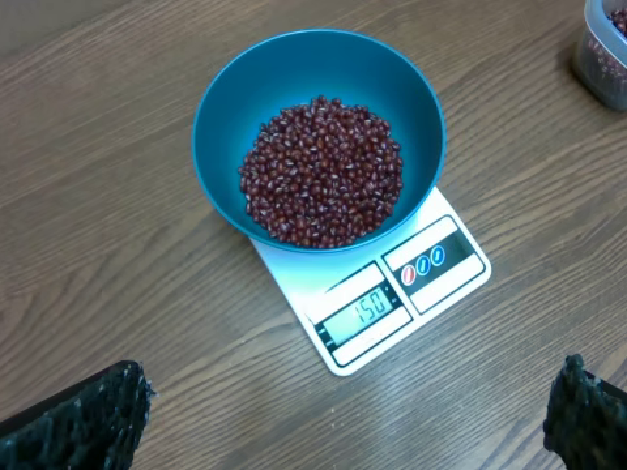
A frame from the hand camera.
> What is the separation between the fingertips and the scale seen at column 438, row 263 (m)?
0.254 meters.
